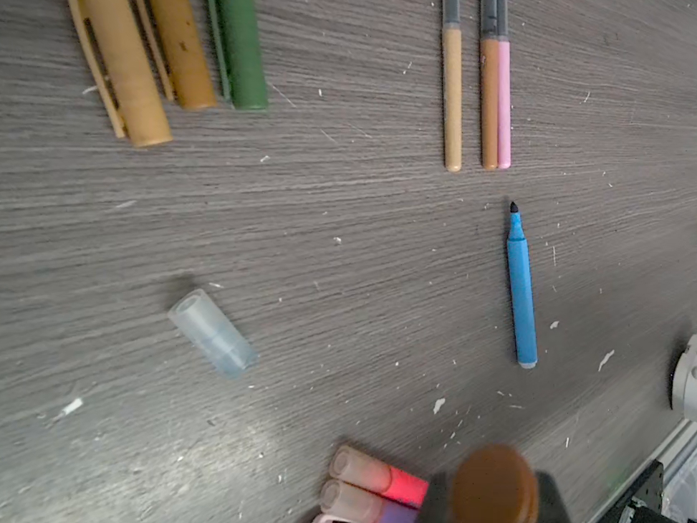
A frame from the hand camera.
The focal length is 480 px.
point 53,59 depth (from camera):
201 mm
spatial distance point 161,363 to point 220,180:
75 mm
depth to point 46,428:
217 mm
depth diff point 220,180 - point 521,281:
-104 mm
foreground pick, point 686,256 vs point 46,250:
Point 46,250
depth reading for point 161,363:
233 mm
